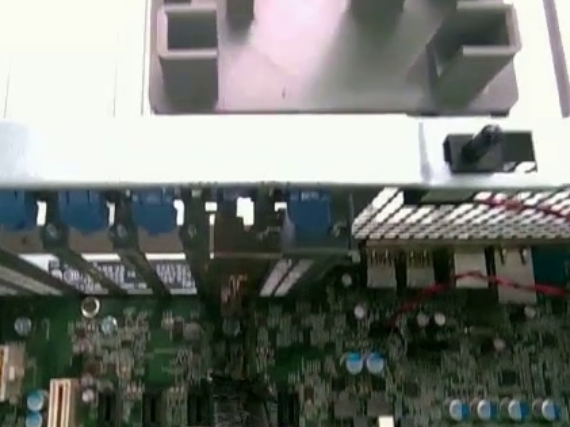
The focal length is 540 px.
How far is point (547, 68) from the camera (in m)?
0.31
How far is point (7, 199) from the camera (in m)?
0.14
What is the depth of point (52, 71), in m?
0.31
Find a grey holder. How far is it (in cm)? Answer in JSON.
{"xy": [475, 42], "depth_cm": 28.1}
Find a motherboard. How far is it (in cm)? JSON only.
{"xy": [502, 388], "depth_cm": 24.5}
